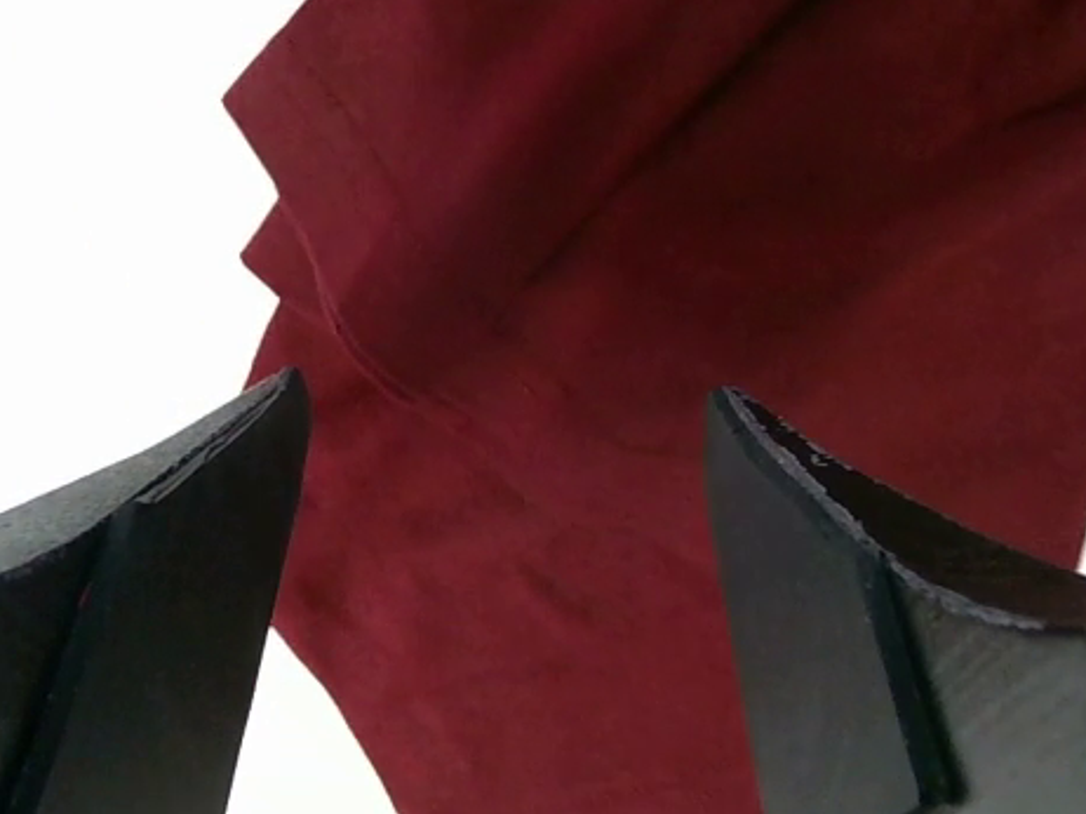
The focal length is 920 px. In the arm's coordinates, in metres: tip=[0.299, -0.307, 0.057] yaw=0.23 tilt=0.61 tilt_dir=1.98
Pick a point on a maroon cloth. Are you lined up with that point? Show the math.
Maroon cloth: pixel (833, 69)
Going straight down, the gripper lands at: (529, 343)
Error right in the image ≈ 0.052 m
Error up in the image ≈ 0.052 m
Image right, in the arm's axes = (cos(yaw), sin(yaw)) = (cos(0.23), sin(0.23)) = (0.974, 0.228)
Image up, in the arm's axes = (-sin(yaw), cos(yaw)) = (-0.228, 0.974)
Move = error right × image right + error up × image up = 0.052 × (0.974, 0.228) + 0.052 × (-0.228, 0.974) = (0.039, 0.063) m
Goal = tip + move = (0.299, -0.307) + (0.039, 0.063) = (0.338, -0.244) m
Distance to move = √(0.039² + 0.063²) = 0.074 m
Lined up (within 0.02 m)? 0.074 ≥ 0.02, so no
